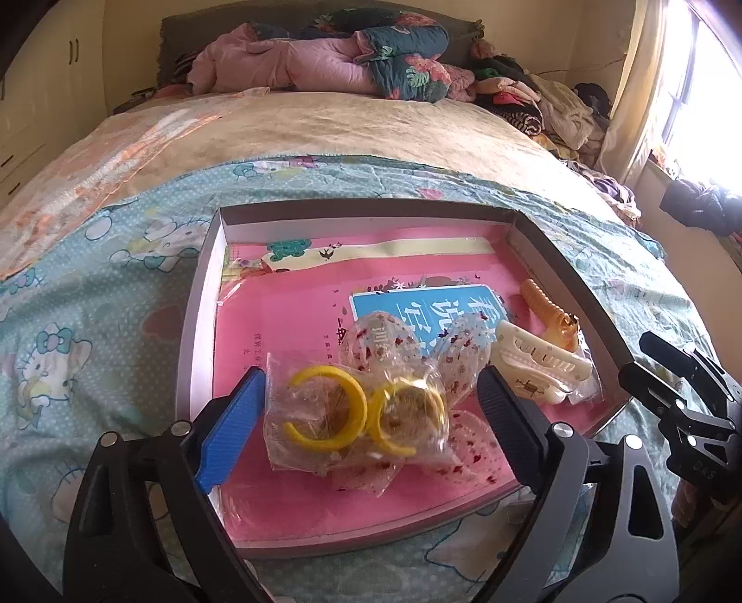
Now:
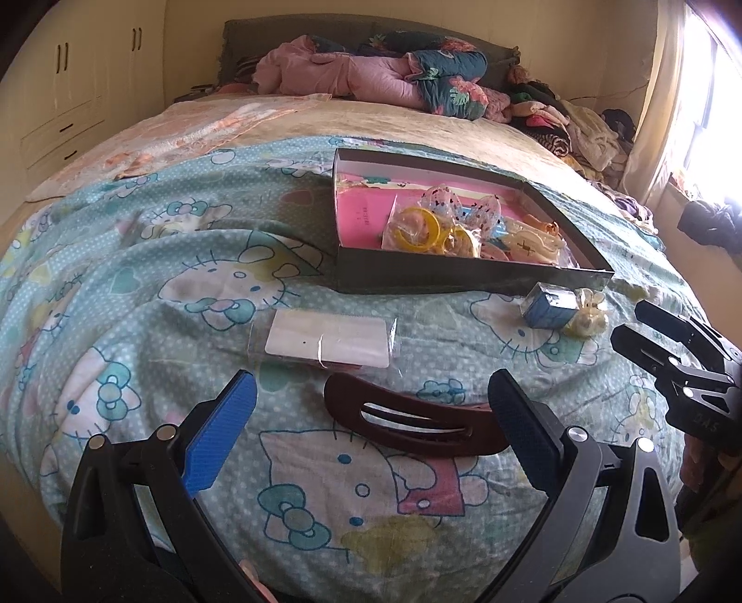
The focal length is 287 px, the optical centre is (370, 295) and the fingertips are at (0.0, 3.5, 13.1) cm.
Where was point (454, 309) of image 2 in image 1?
[399, 565]
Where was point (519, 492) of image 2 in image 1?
out of view
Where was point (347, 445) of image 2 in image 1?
out of view
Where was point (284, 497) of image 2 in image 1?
out of view
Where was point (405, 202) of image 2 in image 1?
[329, 297]
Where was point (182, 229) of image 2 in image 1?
[49, 391]
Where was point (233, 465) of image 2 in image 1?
out of view
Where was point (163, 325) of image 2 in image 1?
out of view
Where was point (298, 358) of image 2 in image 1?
out of view
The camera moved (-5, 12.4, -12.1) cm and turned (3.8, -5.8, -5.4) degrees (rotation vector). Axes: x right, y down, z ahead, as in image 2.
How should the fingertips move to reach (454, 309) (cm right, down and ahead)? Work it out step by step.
Same point in image 1: (399, 565)
Lens distortion: too large to triangulate
Depth by eye ≈ 19.9 cm
Right of the camera ≈ 6.0 cm
Down from the camera ≈ 1.0 cm
From the fingertips = (right, down, depth) − fingertips = (6.0, 1.0, 19.9) − (0.0, 3.5, 13.1) = (6.0, -2.5, 6.8) cm
Would closing now pinch that exact spot? no
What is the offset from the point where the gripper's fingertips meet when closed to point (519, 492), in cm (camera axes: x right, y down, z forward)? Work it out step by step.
Same point in image 1: out of view, so can't triangulate
Depth by eye ≈ 12.0 cm
Right of the camera ≈ 8.7 cm
Down from the camera ≈ 11.5 cm
From the fingertips = (right, down, depth) − fingertips = (8.7, 11.5, 12.0) − (0.0, 3.5, 13.1) = (8.7, 8.0, -1.1) cm
Would closing now pinch that exact spot? no
